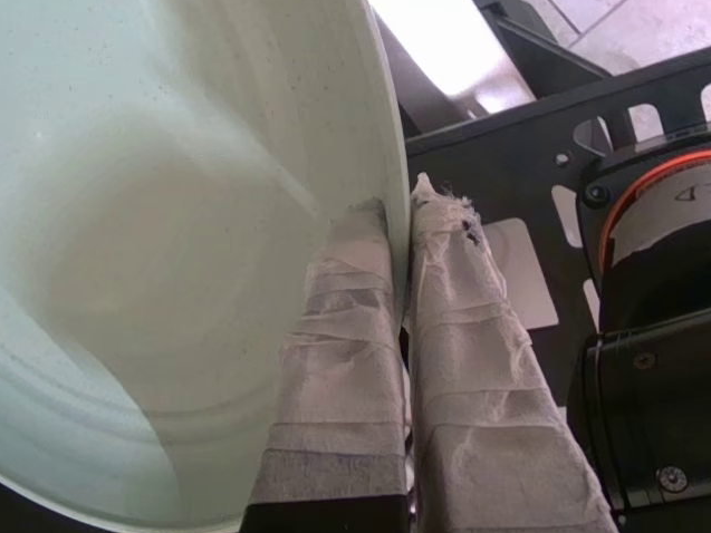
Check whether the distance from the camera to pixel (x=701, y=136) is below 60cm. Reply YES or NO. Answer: YES
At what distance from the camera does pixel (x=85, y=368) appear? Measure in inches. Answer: About 8.4in.
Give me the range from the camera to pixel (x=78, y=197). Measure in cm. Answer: It's 20.5cm away.
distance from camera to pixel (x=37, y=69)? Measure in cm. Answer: Maybe 19.0cm.
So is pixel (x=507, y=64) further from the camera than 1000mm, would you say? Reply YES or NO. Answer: NO
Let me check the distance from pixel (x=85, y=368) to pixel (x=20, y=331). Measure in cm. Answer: About 2.2cm, straight-line.
